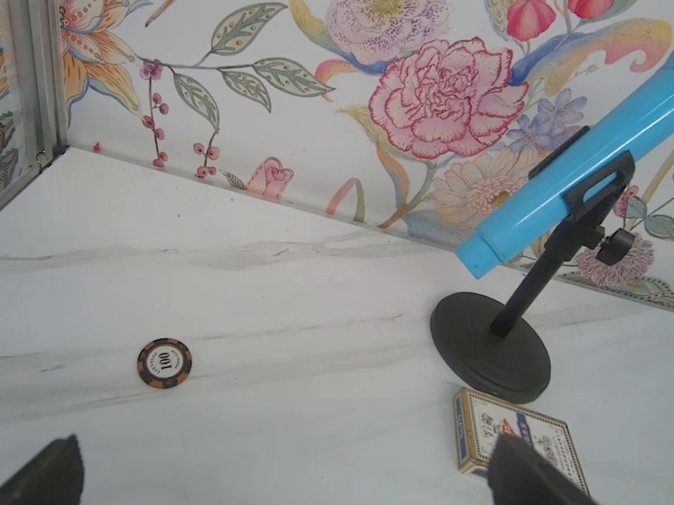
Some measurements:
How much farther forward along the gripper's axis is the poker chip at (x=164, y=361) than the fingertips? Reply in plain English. It's 18.2 cm.
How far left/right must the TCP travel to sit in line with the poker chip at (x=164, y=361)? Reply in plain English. 9.4 cm left, more or less.
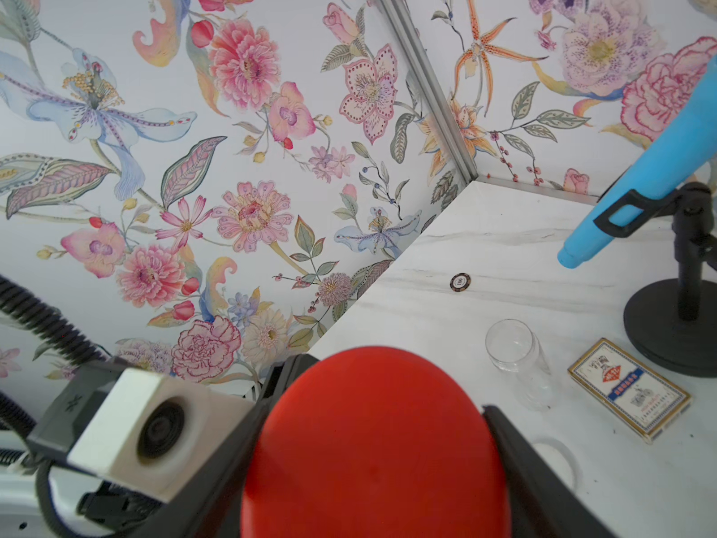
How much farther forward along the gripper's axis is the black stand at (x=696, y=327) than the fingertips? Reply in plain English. It's 20.0 cm.
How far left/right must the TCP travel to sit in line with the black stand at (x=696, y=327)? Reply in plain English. 34.7 cm right, more or less.
